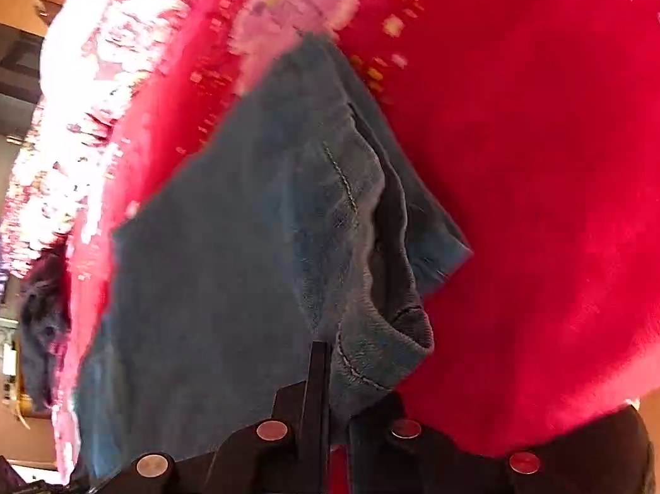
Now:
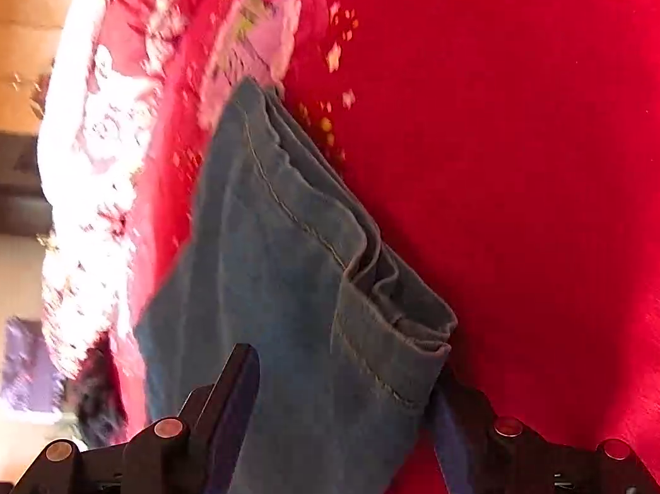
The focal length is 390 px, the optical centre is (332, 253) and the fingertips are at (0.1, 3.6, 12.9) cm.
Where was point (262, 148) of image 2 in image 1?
[324, 101]
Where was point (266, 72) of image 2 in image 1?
[321, 21]
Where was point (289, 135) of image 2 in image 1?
[355, 97]
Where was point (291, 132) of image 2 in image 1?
[356, 92]
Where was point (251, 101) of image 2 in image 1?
[316, 56]
